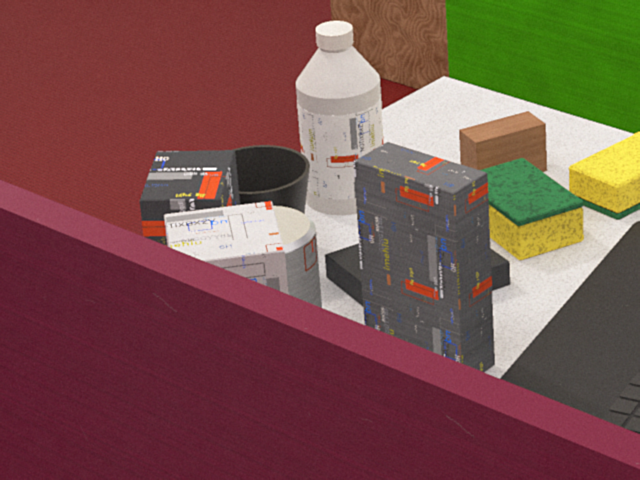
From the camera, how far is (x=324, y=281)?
1.920 m

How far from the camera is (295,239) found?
1752 millimetres

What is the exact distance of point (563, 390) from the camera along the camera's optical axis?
1.730 metres

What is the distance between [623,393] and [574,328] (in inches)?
3.93

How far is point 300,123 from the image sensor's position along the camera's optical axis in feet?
6.576

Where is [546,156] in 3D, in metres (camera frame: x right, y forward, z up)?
(0.193, 2.057, 0.071)

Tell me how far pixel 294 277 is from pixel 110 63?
2.970 metres

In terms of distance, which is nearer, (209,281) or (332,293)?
(209,281)

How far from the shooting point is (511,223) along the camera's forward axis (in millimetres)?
1920

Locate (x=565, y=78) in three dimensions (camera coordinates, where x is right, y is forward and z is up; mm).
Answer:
(327, 3212, 215)

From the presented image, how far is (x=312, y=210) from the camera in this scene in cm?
202.9

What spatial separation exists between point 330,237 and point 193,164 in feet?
0.615

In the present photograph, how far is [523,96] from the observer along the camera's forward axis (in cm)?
327.9

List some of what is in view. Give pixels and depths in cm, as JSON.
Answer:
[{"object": "sponge", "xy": [531, 210], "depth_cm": 192.2}, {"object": "bottle", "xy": [337, 117], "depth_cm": 197.5}]

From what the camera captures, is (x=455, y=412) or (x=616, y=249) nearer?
(x=455, y=412)

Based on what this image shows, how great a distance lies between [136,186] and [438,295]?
8.192 feet

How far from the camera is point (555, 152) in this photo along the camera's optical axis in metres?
2.094

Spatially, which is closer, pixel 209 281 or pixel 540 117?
pixel 209 281
